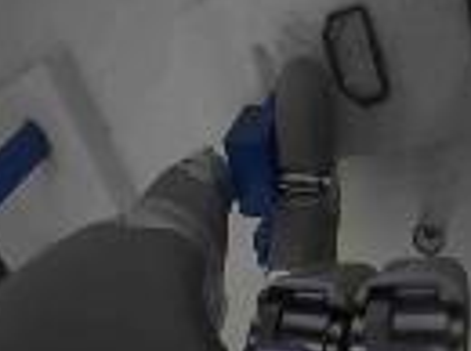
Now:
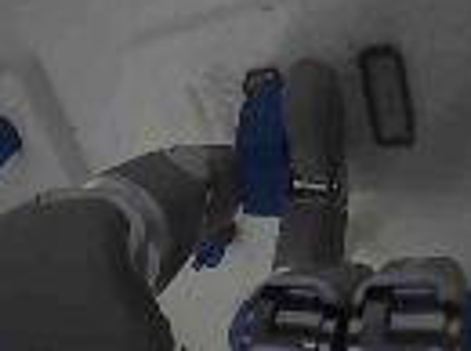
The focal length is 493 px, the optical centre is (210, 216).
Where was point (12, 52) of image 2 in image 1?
[40, 47]
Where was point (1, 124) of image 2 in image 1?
[27, 128]
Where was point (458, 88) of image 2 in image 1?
out of view
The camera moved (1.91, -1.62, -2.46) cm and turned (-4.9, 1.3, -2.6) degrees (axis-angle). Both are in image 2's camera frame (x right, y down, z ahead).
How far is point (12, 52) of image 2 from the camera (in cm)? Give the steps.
Same point in image 1: (40, 47)
Lens distortion: too large to triangulate
Depth ≈ 21.6 cm
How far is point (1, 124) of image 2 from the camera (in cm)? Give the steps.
Same point in image 1: (27, 128)
Lens distortion: too large to triangulate
Depth ≈ 22.3 cm
